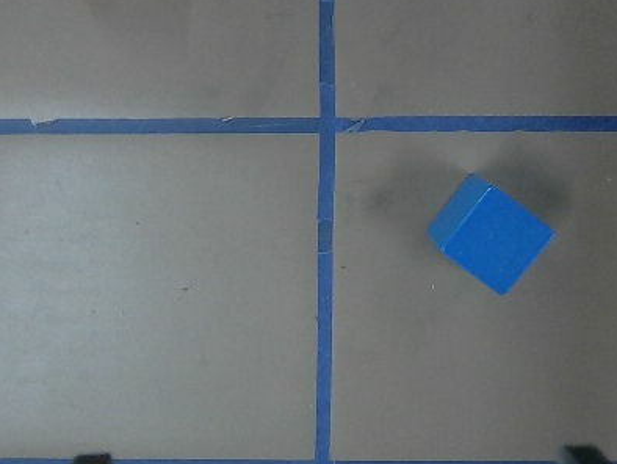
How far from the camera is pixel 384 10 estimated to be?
1.473 feet

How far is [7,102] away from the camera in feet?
1.499

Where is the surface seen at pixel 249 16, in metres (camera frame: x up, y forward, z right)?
(0.134, 0.448, -0.037)

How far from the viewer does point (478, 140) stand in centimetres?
46.9

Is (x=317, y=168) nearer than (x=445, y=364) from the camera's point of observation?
Yes

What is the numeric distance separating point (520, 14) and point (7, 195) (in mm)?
348

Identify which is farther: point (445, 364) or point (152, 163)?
point (445, 364)

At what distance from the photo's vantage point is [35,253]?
480mm

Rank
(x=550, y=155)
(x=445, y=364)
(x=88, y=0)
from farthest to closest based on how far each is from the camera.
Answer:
(x=445, y=364)
(x=550, y=155)
(x=88, y=0)

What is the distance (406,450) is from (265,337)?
0.128 m

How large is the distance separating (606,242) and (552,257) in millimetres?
37

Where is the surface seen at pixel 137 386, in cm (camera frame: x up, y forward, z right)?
(-10.7, 50.4, -11.9)

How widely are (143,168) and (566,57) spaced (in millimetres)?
277

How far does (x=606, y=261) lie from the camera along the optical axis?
49.0 centimetres

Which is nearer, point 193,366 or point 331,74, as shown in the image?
point 331,74

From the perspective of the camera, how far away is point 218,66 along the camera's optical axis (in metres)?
0.455

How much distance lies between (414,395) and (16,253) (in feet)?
0.940

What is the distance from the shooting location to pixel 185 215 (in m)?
0.476

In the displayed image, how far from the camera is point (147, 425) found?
511 mm

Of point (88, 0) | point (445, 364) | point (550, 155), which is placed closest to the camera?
point (88, 0)

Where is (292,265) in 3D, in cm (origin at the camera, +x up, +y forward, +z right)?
(-2.2, 48.6, -1.1)

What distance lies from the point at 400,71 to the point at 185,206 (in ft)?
0.534

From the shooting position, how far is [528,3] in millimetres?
450
